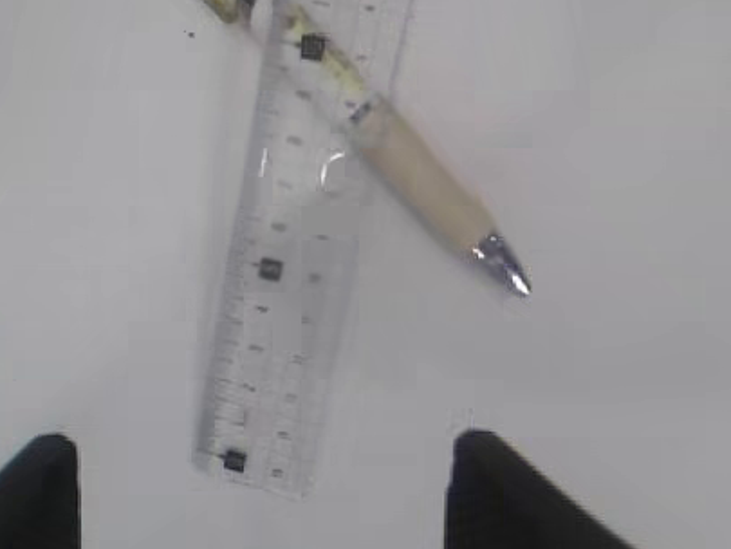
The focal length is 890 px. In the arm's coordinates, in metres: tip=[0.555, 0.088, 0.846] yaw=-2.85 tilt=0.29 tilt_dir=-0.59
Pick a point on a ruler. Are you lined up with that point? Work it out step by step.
Ruler: pixel (302, 204)
Where the gripper would land: (328, 342)
Gap right in the image ≈ -0.007 m
Gap up in the image ≈ 0.032 m
Image right, in the arm's axes = (cos(yaw), sin(yaw)) = (cos(-2.85), sin(-2.85)) = (-0.958, -0.287)
Image up, in the arm's axes = (-sin(yaw), cos(yaw)) = (0.287, -0.958)
Move = gap right × image right + gap up × image up = -0.007 × (-0.958, -0.287) + 0.032 × (0.287, -0.958) = (0.016, -0.029) m
Target = tip + move = (0.555, 0.088) + (0.016, -0.029) = (0.571, 0.059) m
Length of the move = √(0.016² + (-0.029)²) = 0.033 m
Lined up (within 0.02 m)? 0.033 ≥ 0.02, so no
